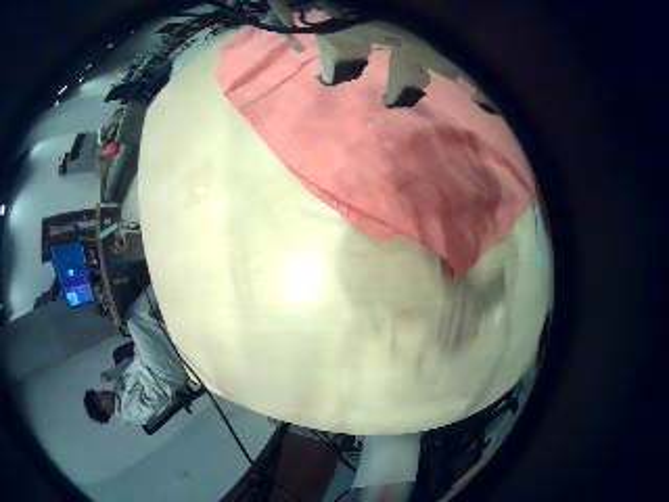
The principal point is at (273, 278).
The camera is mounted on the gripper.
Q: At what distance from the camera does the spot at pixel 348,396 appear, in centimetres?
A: About 12.6 centimetres.
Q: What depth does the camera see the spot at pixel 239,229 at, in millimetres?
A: About 139 millimetres.
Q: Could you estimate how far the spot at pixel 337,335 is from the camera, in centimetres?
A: About 11.9 centimetres.
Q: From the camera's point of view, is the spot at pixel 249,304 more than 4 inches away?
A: Yes.
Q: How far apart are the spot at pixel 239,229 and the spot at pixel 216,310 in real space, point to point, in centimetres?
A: About 10.4 centimetres.
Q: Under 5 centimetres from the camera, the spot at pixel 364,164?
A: No.
